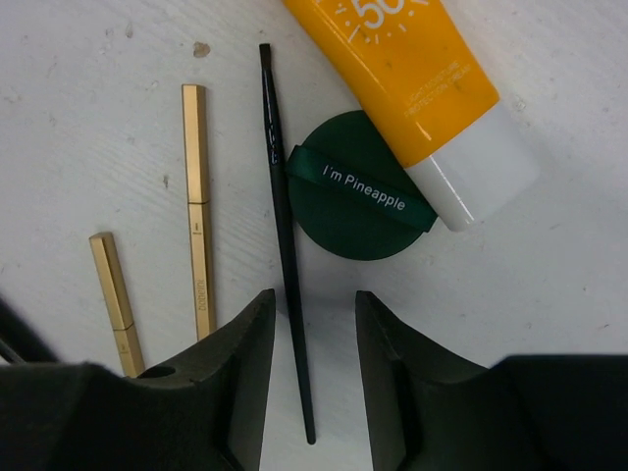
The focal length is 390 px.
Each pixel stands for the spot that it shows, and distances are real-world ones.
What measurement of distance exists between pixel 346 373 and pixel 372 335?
6.8 cm

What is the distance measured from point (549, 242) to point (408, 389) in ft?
0.348

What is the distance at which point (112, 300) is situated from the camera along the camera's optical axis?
152 mm

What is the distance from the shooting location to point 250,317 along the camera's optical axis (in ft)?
0.364

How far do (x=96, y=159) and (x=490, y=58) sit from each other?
0.457 feet

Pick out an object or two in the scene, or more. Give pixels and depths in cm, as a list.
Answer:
- longer gold pencil (199, 196): 13.6 cm
- orange-and-white tube (412, 69): 10.8 cm
- thin black brush (286, 225): 14.0 cm
- green puff (343, 221): 13.6 cm
- shorter gold pencil (116, 294): 15.1 cm

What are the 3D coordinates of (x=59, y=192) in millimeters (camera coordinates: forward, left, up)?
(143, 98, 17)

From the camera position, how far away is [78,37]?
12.6 centimetres

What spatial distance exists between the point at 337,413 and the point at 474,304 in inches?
3.02

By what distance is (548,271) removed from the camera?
0.472ft

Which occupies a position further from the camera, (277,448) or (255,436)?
(277,448)

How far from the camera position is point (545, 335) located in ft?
0.500

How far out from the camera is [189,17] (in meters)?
0.122

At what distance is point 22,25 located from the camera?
125mm

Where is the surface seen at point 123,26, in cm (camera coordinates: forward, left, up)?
(12.4, 6.4, 6.9)

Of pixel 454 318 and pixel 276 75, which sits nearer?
pixel 276 75

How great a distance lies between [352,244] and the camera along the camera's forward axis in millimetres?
140

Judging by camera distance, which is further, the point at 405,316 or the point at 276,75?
the point at 405,316
